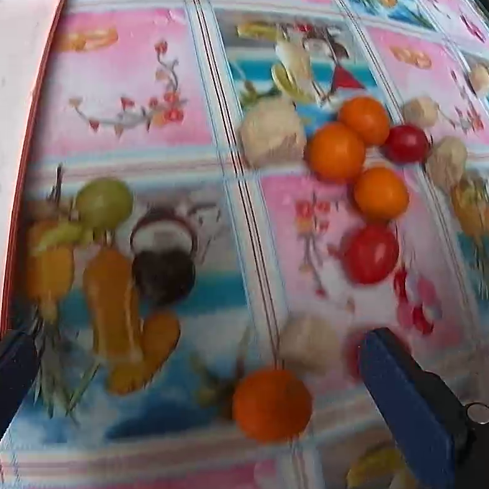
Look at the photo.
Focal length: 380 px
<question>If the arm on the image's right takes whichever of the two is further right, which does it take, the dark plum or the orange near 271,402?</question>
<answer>The orange.</answer>
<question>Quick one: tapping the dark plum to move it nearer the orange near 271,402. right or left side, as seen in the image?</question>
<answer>Left.</answer>
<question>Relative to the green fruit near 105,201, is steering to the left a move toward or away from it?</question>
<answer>Toward.</answer>
